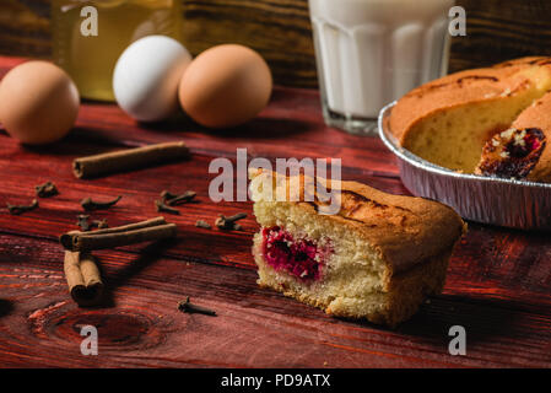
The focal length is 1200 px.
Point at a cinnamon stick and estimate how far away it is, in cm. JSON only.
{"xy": [118, 236], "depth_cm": 52.3}
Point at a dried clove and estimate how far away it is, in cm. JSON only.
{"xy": [98, 204], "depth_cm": 57.2}
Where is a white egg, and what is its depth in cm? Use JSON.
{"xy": [150, 77], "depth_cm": 67.3}
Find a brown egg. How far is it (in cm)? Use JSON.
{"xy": [225, 86], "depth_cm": 66.1}
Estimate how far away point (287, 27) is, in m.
0.779
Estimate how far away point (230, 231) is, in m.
0.550
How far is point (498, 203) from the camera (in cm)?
54.0
